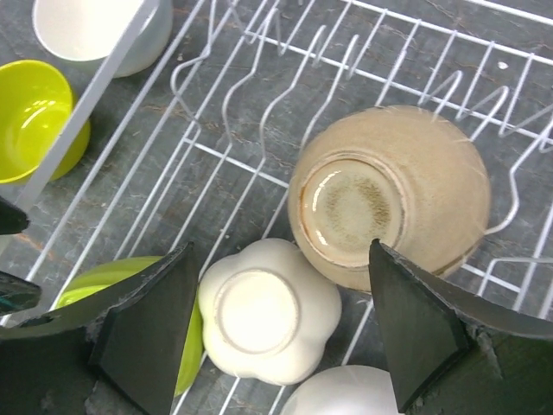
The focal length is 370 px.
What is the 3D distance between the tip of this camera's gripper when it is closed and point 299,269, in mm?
93

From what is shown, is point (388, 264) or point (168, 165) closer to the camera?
point (388, 264)

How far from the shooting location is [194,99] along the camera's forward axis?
0.346 m

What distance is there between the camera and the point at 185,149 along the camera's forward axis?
335 mm

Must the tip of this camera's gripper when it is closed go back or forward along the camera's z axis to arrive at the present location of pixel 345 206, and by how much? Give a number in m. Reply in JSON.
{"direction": "forward", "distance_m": 0.037}

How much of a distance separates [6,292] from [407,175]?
0.601 ft

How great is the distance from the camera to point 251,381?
0.904 ft

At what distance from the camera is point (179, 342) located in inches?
4.82

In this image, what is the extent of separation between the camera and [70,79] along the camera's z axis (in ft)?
1.247

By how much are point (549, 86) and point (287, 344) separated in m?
0.284

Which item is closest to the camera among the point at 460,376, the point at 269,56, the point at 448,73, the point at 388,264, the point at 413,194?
the point at 460,376

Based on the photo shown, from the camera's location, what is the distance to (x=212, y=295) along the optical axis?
0.234m

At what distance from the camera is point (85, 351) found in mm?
67

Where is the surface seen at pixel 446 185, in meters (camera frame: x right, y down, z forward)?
(0.080, -0.010, 0.173)

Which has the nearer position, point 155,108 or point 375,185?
point 375,185

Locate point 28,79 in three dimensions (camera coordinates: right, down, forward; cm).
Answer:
(-22.3, -11.5, 34.0)

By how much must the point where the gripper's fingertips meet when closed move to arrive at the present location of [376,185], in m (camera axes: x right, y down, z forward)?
(0.045, -0.028, 0.028)

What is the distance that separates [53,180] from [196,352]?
0.223m

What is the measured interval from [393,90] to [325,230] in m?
0.179

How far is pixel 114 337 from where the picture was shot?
77mm

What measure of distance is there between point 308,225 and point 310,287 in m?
0.055

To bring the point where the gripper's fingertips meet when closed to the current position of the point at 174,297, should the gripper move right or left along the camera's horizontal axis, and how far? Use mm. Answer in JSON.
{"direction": "left", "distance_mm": 34}

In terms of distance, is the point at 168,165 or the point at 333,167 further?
the point at 168,165

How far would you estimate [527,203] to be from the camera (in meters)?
0.270

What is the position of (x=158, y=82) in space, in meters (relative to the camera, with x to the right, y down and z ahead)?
(-0.112, -0.119, 0.359)

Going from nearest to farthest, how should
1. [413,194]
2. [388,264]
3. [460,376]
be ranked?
[460,376] → [388,264] → [413,194]

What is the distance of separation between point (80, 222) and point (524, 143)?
0.375 m
